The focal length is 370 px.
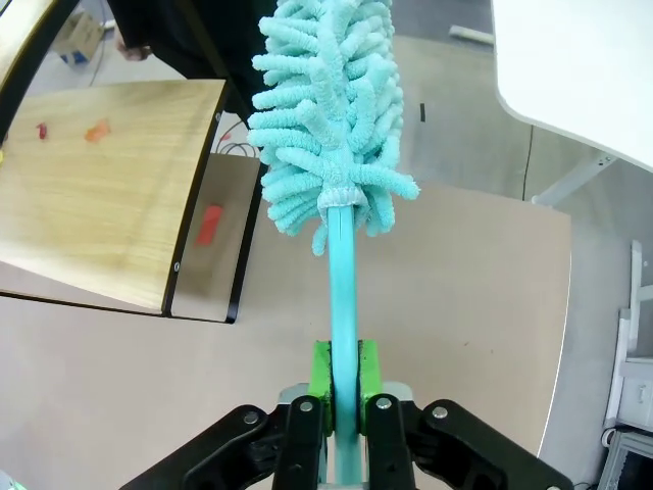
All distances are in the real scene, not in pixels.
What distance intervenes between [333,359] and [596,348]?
1.522m

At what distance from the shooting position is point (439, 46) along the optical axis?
147.2 cm

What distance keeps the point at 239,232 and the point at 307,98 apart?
0.314 m

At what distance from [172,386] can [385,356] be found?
0.251m

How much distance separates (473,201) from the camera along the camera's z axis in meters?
0.411

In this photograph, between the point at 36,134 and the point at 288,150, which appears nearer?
the point at 288,150

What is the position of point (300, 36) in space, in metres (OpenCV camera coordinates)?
(-0.009, -0.084, 0.126)

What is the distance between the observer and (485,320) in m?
0.383

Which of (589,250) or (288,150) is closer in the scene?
(288,150)

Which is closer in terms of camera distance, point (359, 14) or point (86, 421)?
point (359, 14)

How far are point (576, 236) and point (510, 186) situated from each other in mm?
348

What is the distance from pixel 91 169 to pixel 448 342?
40.0cm

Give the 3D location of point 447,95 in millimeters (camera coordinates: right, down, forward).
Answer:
(530, -671, 1418)

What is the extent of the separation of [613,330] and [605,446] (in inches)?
19.35

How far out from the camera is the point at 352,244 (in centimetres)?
12.9

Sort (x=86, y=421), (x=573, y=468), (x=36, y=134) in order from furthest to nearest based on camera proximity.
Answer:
(x=573, y=468) > (x=86, y=421) > (x=36, y=134)

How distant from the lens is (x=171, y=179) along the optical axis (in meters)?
0.270

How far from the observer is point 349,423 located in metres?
0.120

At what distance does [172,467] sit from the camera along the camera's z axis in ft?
0.248

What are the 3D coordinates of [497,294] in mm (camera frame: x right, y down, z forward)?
(198, 48, 387)

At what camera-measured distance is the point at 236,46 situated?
0.531 metres

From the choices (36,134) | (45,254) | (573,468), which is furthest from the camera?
(573,468)

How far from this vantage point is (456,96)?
55.68 inches
